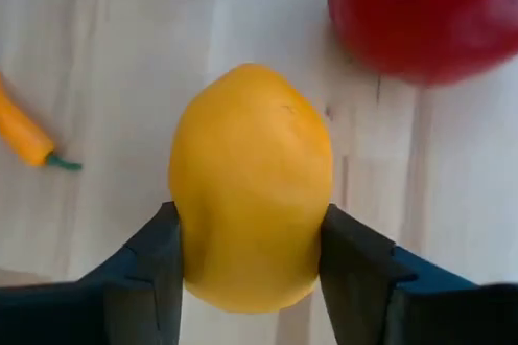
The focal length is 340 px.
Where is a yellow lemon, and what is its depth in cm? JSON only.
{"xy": [251, 181], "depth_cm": 8.7}
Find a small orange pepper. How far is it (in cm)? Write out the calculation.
Position in the image: (18, 118)
Opposite edges: (5, 141), (32, 117)
Apparent span = sqrt((32 - 5)^2 + (141 - 117)^2) = 36 px
Physical span: about 1.4 cm
Depth = focal length * physical span / apparent span = 340 * 1.4 / 36 = 13.2 cm
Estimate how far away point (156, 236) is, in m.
0.079
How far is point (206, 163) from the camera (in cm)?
9.0
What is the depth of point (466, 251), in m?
0.133
